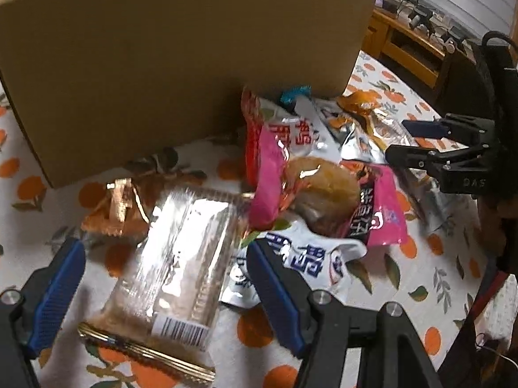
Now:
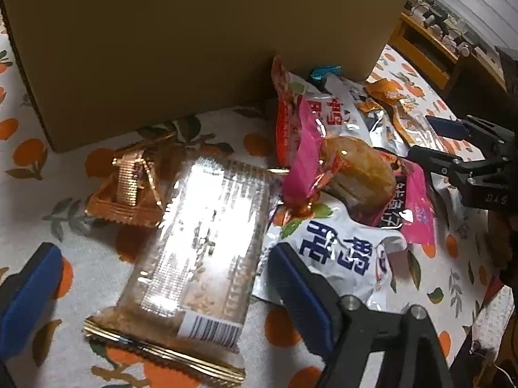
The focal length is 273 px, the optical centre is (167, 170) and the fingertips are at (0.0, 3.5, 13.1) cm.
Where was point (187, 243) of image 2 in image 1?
[161, 259]
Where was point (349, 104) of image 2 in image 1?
[318, 123]
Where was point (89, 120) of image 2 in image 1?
[79, 160]
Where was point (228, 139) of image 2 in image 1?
[203, 166]
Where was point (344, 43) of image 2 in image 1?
[311, 65]
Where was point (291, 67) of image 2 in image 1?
[261, 93]
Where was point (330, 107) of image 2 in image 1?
[298, 129]
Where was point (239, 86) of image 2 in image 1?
[213, 117]
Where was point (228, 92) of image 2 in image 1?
[202, 123]
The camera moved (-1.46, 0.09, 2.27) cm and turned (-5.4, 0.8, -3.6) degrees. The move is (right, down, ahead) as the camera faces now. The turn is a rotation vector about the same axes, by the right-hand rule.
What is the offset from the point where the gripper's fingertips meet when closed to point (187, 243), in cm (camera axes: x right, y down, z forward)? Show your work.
Same point in image 1: (161, 259)
Lens distortion: small
Without the rotation = (161, 259) rotated by (5.4, -0.8, 3.6) degrees = (153, 231)
Shift in x = 153 - 187 = -34 px
Pixels from centre = 153 - 167 = -14 px
Depth = (focal length · move right - pixels from centre · move ahead) / shift = (273 · (-1.46) - (-14) · 2.27) / (-34) = (-398.58 - (-31.78)) / (-34) = -366.8 / (-34) = 10.8 cm
Right of the camera = (x - centre x) · depth / focal length = (187 - 167) · 10.8 / 273 = 0.8 cm
Down from the camera = (y - centre y) · depth / focal length = (243 - 170) · 10.8 / 273 = 2.9 cm
Offset = (right, down, depth) - fingertips = (0.8, 2.9, 10.8) - (0.0, 3.5, 13.1) = (0.8, -0.6, -2.3) cm
If I closed now, would that point be between the fingertips? maybe
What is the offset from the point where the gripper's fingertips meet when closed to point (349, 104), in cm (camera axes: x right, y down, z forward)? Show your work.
Same point in image 1: (318, 123)
Lens distortion: too large to triangulate
Estimated depth ≈ 15.7 cm
Right of the camera ≈ 12.9 cm
Down from the camera ≈ -4.7 cm
Offset = (right, down, depth) - fingertips = (12.9, -4.7, 15.7) - (0.0, 3.5, 13.1) = (12.9, -8.2, 2.6) cm
If I closed now, would that point be between the fingertips? no
